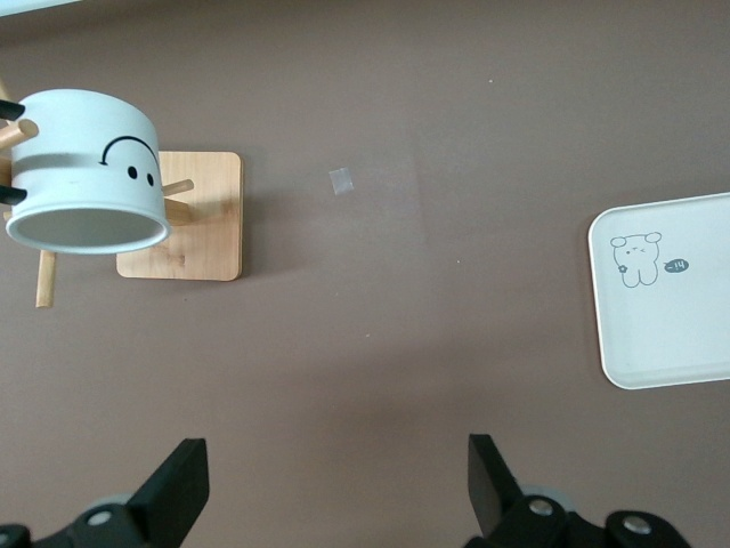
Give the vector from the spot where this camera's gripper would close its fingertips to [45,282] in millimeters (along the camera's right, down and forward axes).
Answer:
(-229, -60, 159)

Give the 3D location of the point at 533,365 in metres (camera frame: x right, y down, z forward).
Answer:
(0.202, 0.107, 0.542)

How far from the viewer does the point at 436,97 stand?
1.753ft

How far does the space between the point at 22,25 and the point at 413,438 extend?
0.722m

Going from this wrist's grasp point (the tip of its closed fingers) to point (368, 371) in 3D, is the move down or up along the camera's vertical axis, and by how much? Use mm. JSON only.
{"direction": "down", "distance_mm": 54}

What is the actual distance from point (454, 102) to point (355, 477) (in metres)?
0.484

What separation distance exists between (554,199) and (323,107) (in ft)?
0.995

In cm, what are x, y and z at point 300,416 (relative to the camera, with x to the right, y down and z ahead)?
(-8.7, 17.5, 56.2)

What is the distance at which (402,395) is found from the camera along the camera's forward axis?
553 millimetres

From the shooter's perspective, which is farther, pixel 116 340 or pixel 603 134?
pixel 116 340

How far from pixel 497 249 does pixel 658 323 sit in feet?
0.696

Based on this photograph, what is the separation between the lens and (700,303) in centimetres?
52.4

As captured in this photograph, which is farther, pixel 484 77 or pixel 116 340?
pixel 116 340

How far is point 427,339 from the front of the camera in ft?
1.799

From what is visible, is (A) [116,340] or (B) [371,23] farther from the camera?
(A) [116,340]

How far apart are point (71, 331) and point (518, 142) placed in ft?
2.034

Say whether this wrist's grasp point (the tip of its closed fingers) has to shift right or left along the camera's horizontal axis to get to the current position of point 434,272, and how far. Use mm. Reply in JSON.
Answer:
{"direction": "right", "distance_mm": 90}

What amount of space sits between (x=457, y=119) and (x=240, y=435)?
19.00 inches

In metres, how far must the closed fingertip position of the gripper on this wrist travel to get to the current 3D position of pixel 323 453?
0.432

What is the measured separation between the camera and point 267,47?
0.544 m

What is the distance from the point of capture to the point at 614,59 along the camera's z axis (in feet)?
1.705

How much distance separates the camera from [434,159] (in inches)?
21.18

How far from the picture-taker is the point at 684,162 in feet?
1.706

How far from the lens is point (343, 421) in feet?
1.835

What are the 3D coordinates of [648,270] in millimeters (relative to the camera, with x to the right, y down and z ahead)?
(336, -11, 526)
